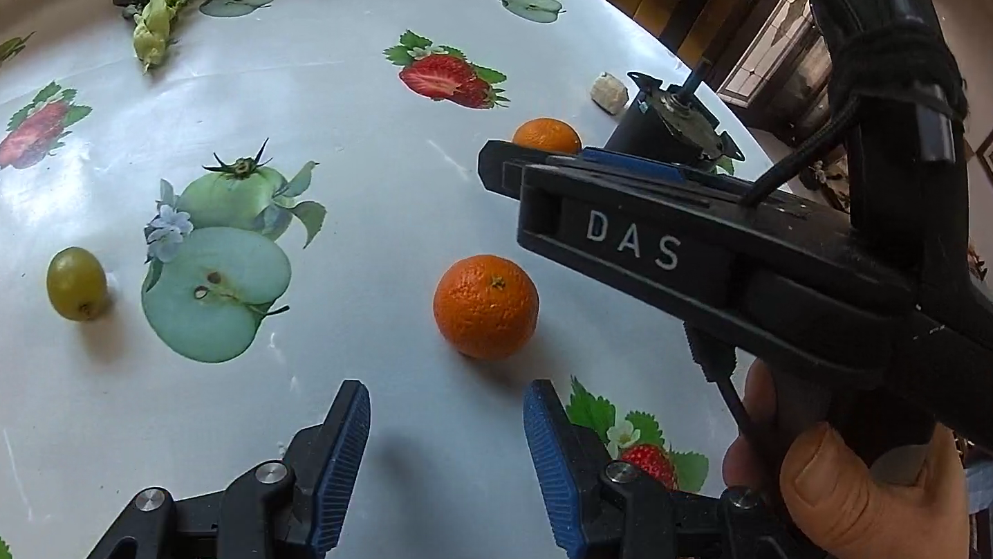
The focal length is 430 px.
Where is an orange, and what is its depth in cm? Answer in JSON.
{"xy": [484, 303], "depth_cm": 13.4}
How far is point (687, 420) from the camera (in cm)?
16.1
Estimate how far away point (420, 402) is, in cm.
14.2
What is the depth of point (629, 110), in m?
0.20
